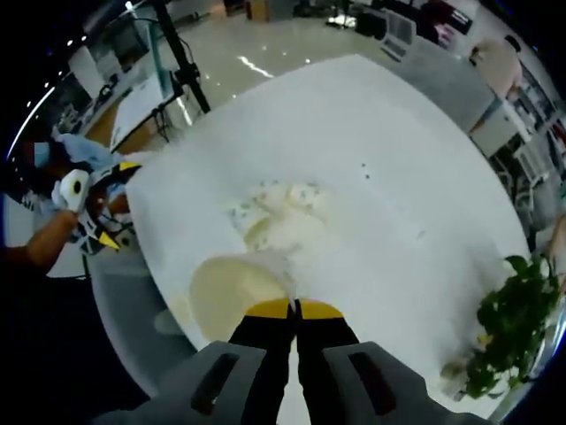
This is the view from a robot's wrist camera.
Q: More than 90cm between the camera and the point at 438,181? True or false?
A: false
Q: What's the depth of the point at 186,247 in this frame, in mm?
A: 392mm
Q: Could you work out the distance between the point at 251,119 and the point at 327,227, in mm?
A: 385mm
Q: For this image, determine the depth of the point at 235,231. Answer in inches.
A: 15.8in
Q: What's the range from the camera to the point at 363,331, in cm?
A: 32.6cm
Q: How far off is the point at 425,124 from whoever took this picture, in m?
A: 0.498m
